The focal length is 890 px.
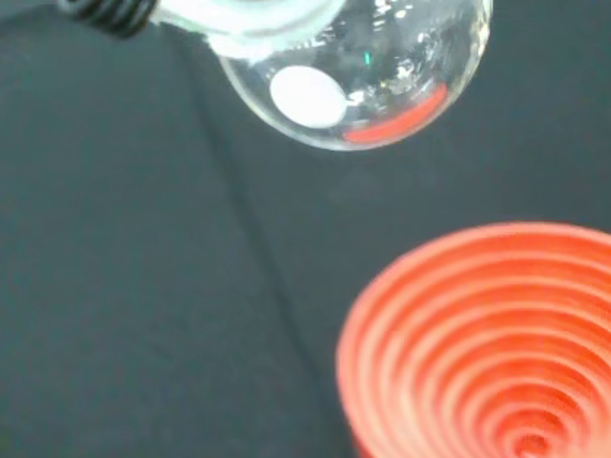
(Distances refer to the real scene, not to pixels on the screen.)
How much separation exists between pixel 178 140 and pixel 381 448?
0.215m

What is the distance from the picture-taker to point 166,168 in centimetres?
38.8

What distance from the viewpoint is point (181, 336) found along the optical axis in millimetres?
327

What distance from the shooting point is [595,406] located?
0.801ft

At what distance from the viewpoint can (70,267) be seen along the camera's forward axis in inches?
14.03

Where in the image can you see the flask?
[378, 51]

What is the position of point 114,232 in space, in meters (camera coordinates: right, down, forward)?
(-0.078, 0.002, 0.366)

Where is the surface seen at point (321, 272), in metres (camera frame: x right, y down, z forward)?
(0.006, 0.016, 0.336)

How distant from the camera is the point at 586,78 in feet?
1.247

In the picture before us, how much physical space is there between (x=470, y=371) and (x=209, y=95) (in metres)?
0.213

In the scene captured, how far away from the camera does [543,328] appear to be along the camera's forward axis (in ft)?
0.837

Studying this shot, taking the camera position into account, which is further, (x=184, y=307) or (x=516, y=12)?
(x=516, y=12)

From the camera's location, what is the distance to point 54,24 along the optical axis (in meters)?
0.477

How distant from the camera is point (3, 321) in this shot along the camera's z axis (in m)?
0.342

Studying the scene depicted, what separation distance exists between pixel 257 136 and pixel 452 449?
195 millimetres

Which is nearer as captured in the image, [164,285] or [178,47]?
[164,285]

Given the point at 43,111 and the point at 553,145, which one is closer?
the point at 553,145

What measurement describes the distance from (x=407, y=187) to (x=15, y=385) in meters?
0.166
